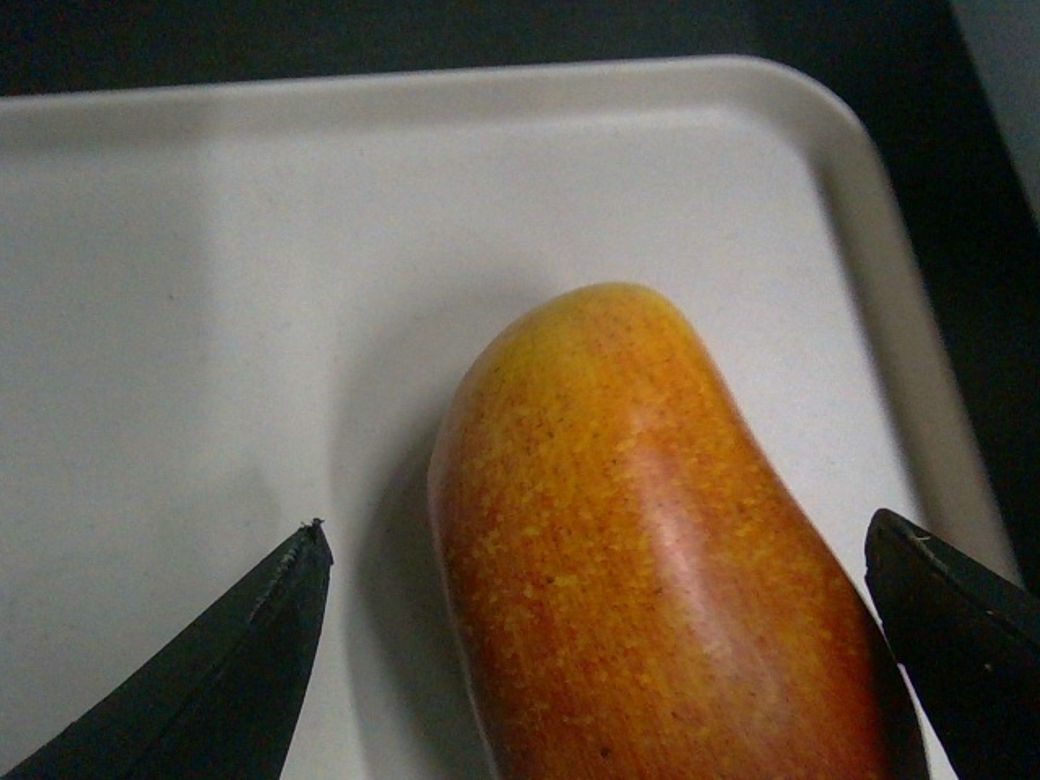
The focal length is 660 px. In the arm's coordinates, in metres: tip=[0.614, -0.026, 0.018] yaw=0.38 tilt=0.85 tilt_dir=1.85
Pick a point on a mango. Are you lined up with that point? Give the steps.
Mango: pixel (650, 554)
Spot straight below the gripper: (593, 551)
Gap right in the image ≈ 0.003 m
Gap up in the image ≈ -0.002 m
Image right, in the arm's axes = (cos(yaw), sin(yaw)) = (cos(0.38), sin(0.38)) = (0.929, 0.371)
Image up, in the arm's axes = (-sin(yaw), cos(yaw)) = (-0.371, 0.929)
Move = gap right × image right + gap up × image up = 0.003 × (0.929, 0.371) + (-0.002) × (-0.371, 0.929) = (0.004, -0.001) m
Target = tip + move = (0.614, -0.026) + (0.004, -0.001) = (0.618, -0.027) m
Length of the move = √(0.004² + (-0.001)²) = 0.004 m
Lined up (within 0.02 m)? 0.004 < 0.02, so yes
